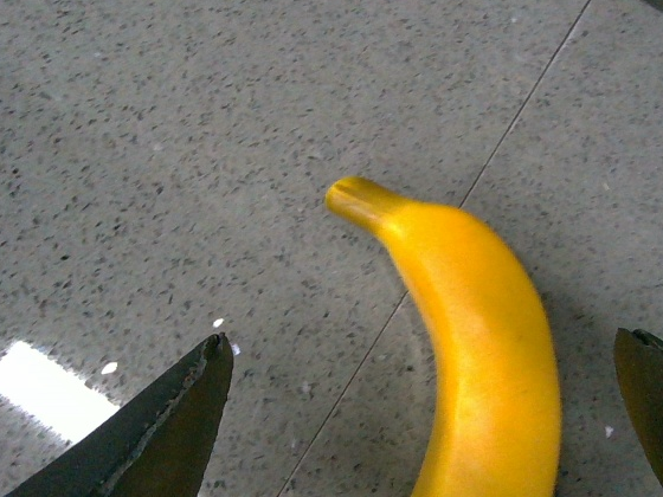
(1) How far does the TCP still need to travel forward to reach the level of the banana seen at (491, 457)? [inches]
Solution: 0.2 inches
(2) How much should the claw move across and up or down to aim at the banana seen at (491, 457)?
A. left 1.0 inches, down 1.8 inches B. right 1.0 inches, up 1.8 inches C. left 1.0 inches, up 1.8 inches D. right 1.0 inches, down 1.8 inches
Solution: D. right 1.0 inches, down 1.8 inches
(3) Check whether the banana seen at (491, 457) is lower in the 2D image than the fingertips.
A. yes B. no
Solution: A. yes
